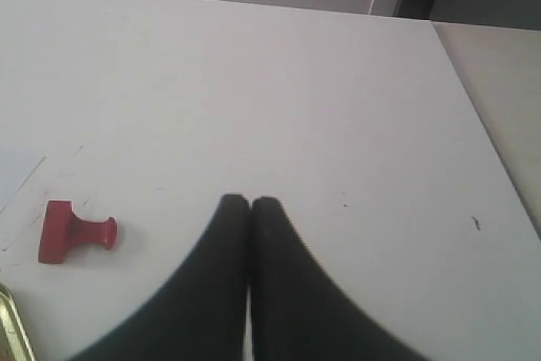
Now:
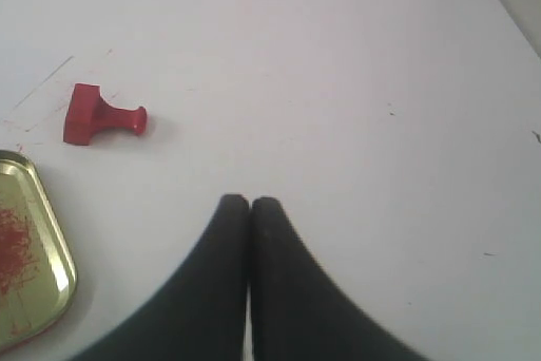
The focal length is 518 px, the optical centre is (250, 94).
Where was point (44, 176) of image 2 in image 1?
[21, 303]
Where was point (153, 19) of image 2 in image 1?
[122, 105]
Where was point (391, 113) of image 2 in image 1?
[345, 204]
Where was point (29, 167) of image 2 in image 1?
[7, 295]
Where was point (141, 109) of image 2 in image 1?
[111, 220]
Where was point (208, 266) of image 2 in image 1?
on the gripper
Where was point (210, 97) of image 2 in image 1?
[176, 197]
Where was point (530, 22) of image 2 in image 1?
[479, 83]
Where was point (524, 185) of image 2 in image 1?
[461, 278]
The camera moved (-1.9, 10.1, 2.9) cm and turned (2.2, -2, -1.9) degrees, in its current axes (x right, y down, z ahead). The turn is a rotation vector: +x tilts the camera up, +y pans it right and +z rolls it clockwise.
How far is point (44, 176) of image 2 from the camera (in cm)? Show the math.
In image 1: (21, 303)
Lens distortion: small
With the camera's turn undone = (21, 303) rotated by (-2.2, 2, 1.9) degrees = (32, 316)
Parallax in y = 316 - 176 = 140 px
Pixels from centre = 316 - 94 = 222 px
Depth = (focal length × move down - pixels from centre × move ahead) / parallax = (518 × 10.1 - 222 × 2.9) / 140 = (5231.8 - 643.8) / 140 = 4588 / 140 = 32.8 cm
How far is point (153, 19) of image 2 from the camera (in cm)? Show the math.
In image 1: (122, 105)
Lens distortion: small
With the camera's turn undone = (122, 105) rotated by (-2.2, 2, 1.9) degrees = (140, 121)
Parallax in y = 121 - 19 = 102 px
Pixels from centre = 121 - 94 = 27 px
Depth = (focal length × move down - pixels from centre × move ahead) / parallax = (518 × 10.1 - 27 × 2.9) / 102 = (5231.8 - 78.3) / 102 = 5153.5 / 102 = 50.5 cm
